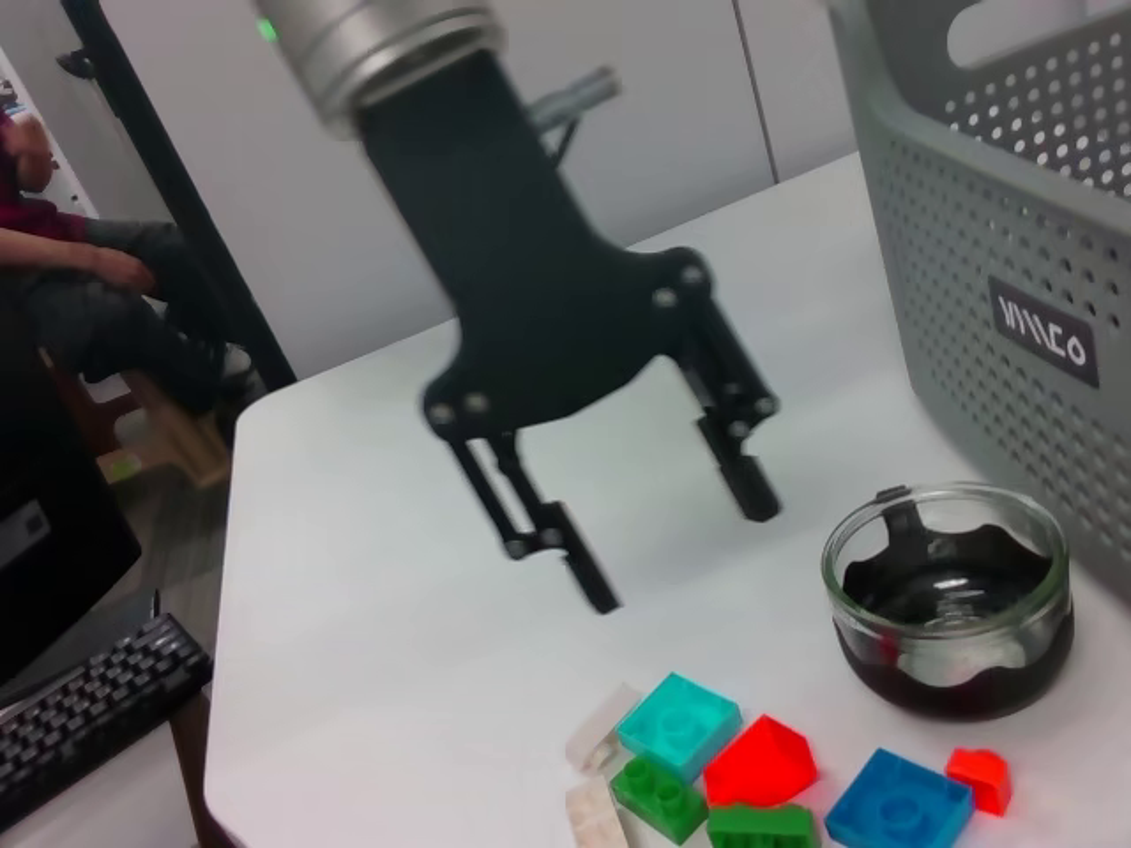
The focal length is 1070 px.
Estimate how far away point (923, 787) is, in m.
0.32
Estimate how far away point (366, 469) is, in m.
0.61
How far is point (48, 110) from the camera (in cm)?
302.4
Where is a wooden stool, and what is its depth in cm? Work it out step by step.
Position in the image: (182, 440)
Opposite edges: (123, 479), (143, 375)
Apparent size = sqrt((143 - 123)**2 + (479 - 375)**2) = 106 px
True size ~ 21.8 cm
Depth = focal length * true size / apparent size = 1070 * 21.8 / 106 = 220.1 cm
